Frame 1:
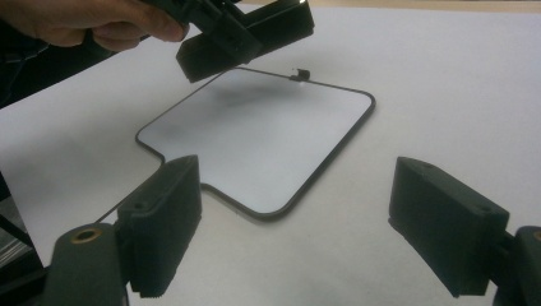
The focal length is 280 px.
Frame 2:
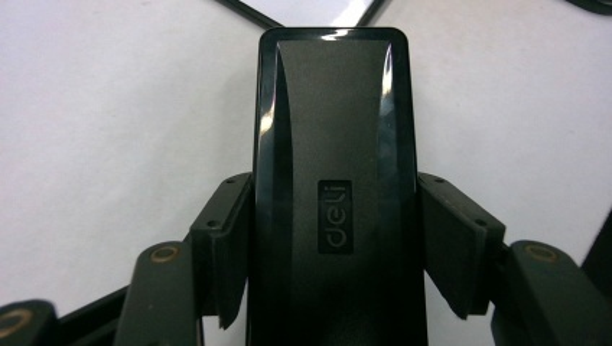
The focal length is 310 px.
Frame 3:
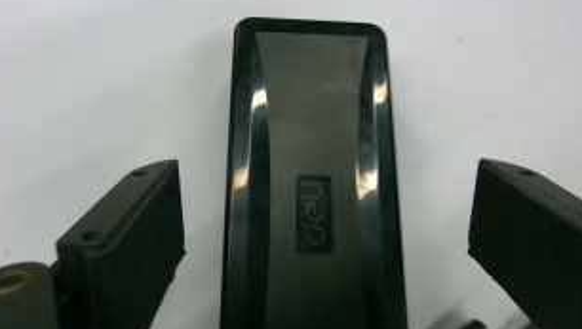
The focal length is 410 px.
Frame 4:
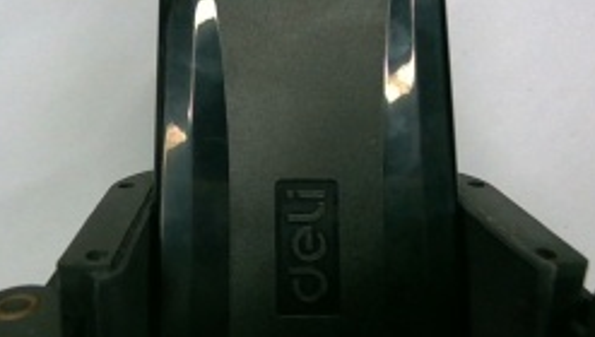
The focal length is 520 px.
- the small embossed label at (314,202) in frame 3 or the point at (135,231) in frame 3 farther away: the small embossed label at (314,202) in frame 3
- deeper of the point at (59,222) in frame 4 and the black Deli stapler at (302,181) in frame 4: the point at (59,222) in frame 4
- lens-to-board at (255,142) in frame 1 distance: 0.247 m
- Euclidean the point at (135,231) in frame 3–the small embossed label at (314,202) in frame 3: 0.056 m
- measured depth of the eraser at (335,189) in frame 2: 0.086 m
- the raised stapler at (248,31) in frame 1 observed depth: 0.240 m
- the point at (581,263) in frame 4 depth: 0.064 m
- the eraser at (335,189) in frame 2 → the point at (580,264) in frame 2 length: 0.100 m
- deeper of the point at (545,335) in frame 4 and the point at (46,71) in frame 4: the point at (46,71) in frame 4
